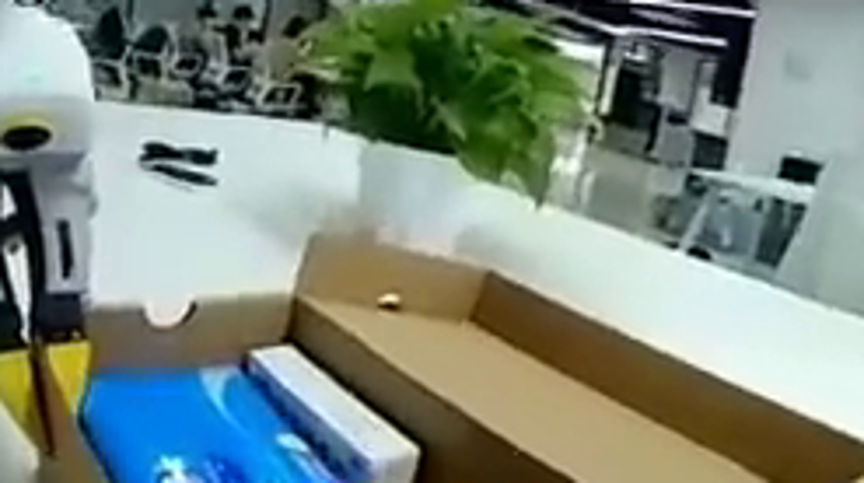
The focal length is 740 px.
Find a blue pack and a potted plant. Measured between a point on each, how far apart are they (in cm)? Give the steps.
Blue pack: at (194, 449), depth ≈ 27.0 cm
Potted plant: at (456, 92), depth ≈ 83.6 cm
Offset in the image plane ≈ 22.5 cm
Depth offset = 83.6 - 27.0 = 56.6 cm
Straight-line distance = √(offset in the image plane² + depth offset²) = √(22.5² + 56.6²) = 60.9 cm
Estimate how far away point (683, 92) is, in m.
5.286
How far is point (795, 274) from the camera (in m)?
1.200
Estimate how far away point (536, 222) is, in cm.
129.2
